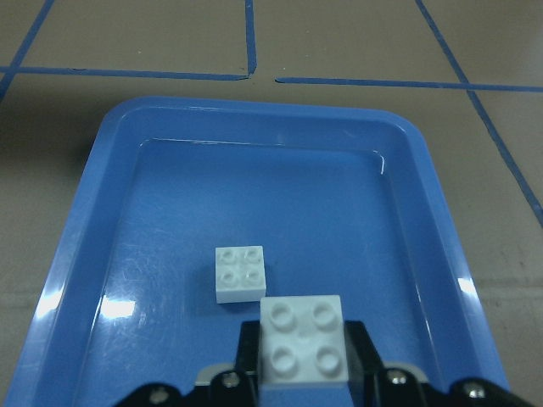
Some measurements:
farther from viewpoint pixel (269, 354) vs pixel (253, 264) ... pixel (253, 264)
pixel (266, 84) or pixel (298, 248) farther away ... pixel (266, 84)
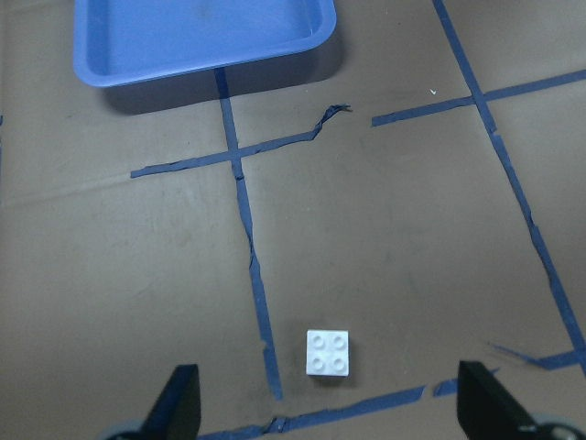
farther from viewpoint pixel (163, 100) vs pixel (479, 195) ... pixel (163, 100)
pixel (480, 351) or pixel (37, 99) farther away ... pixel (37, 99)
